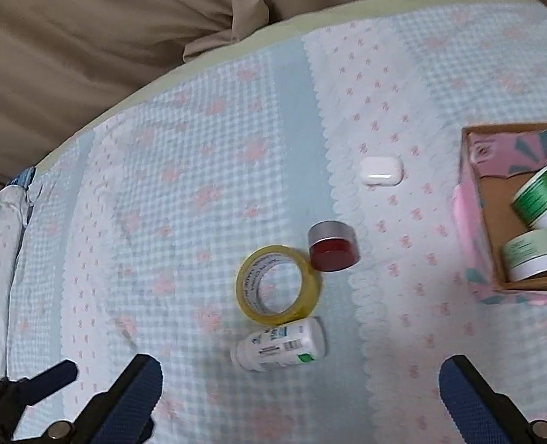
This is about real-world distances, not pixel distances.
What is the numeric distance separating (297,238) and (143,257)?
0.27 meters

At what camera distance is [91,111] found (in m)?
0.89

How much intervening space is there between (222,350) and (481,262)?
334mm

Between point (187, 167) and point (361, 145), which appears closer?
point (361, 145)

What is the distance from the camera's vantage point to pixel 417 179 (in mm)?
392

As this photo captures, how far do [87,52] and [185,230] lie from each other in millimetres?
688

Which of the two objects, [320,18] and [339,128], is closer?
[339,128]

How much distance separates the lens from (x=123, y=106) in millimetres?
790

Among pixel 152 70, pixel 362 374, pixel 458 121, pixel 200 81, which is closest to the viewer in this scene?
pixel 362 374

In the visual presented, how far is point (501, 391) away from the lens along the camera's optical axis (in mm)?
252

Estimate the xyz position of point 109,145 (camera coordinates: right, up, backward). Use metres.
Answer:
(-0.400, 0.195, -0.714)

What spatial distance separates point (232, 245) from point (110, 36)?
0.69 m

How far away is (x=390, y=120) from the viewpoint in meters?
0.44

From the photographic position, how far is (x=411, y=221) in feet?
1.23

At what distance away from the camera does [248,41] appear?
26.11 inches

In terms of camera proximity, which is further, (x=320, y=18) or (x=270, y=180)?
(x=320, y=18)

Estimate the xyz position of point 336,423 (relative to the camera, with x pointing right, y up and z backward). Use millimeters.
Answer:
(69, -225, -313)

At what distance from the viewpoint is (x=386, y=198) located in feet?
1.31

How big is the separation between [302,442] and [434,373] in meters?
0.17

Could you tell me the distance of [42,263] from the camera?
2.214ft

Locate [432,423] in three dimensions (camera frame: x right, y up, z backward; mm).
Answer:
(170, -212, -271)

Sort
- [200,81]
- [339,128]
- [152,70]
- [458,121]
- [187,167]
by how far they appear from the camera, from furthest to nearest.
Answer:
[152,70]
[200,81]
[187,167]
[339,128]
[458,121]

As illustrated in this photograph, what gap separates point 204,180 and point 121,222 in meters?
0.20
